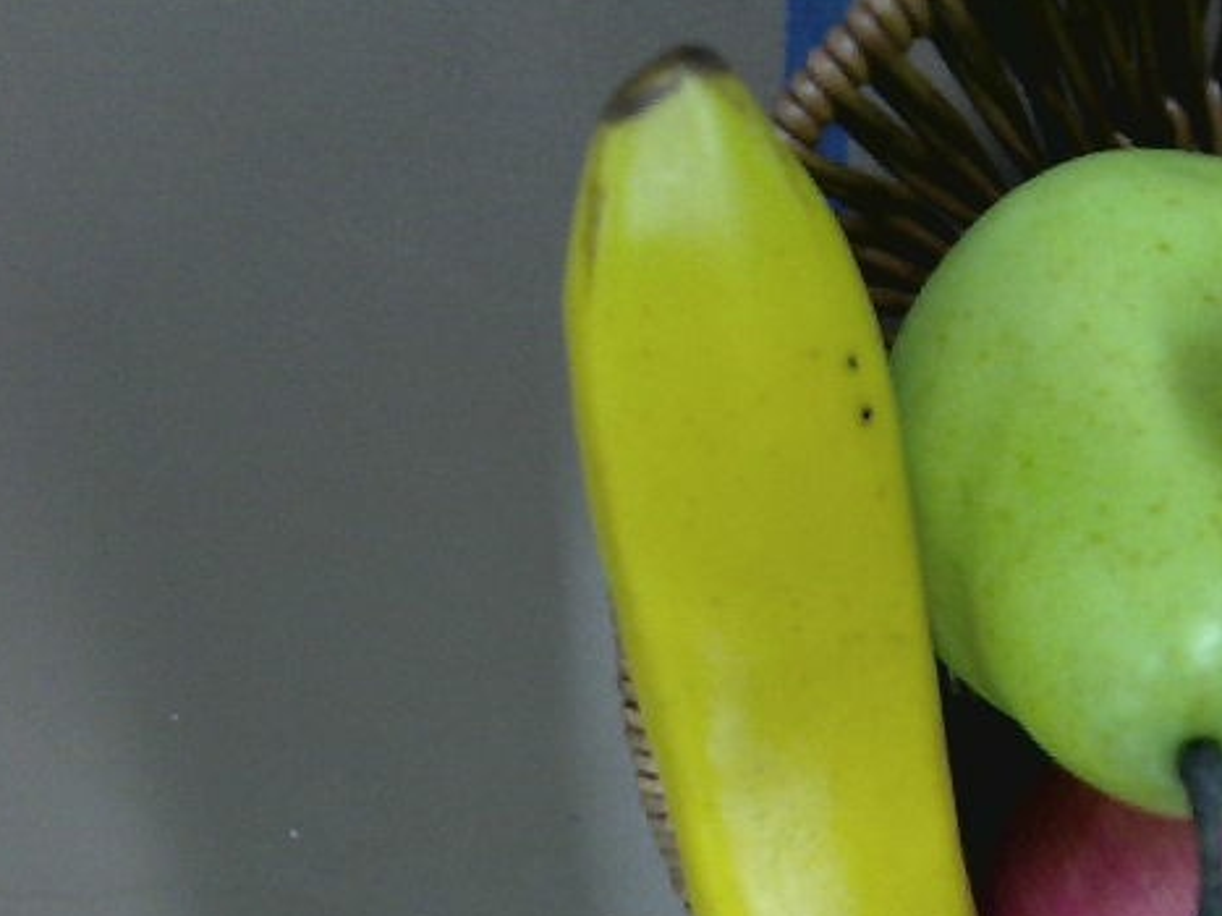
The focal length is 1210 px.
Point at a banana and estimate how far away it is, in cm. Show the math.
Position in the image: (775, 757)
Endpoints: (630, 684), (927, 625)
Apparent size = √((927 − 630)² + (684 − 625)²) = 303 px
Real size ≈ 3.5 cm
Depth = focal length × real size ÷ apparent size = 1210 × 3.5 ÷ 303 = 14.0 cm
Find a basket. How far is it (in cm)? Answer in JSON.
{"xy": [1063, 77], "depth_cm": 16.1}
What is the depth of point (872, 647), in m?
0.135
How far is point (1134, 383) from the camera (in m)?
0.127
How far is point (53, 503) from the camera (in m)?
0.215
